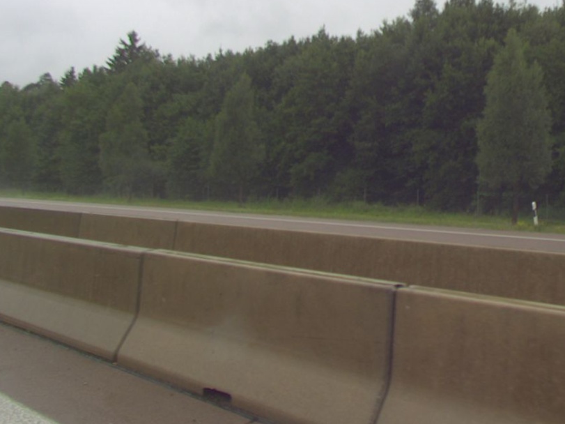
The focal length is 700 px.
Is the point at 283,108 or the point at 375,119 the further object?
the point at 283,108

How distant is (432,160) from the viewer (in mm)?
50033

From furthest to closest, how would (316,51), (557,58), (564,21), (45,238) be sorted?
1. (316,51)
2. (564,21)
3. (557,58)
4. (45,238)

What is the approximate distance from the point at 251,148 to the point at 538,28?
75.9ft

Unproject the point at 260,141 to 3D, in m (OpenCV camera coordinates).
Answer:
(-1.57, -5.31, 55.08)

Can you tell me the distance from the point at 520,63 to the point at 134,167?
43.4m

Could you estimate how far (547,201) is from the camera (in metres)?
44.0

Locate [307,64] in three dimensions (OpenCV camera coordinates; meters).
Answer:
(2.70, -15.35, 74.24)

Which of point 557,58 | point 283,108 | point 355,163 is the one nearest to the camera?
point 557,58

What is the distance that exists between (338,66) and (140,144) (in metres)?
20.1

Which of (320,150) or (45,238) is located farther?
(320,150)

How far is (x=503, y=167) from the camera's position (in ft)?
115

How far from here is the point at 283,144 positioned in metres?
66.1

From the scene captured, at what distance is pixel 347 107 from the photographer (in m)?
59.9

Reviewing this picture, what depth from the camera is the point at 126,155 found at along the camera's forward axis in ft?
221

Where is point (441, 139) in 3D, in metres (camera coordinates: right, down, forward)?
(11.80, -5.17, 50.56)

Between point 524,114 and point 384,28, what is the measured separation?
110 feet

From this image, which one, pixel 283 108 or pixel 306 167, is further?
pixel 283 108

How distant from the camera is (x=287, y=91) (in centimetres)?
7597

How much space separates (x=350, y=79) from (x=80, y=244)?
183ft

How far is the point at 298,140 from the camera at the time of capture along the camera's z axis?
6212cm

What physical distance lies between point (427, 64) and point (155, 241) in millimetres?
48488

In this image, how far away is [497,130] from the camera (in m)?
34.7
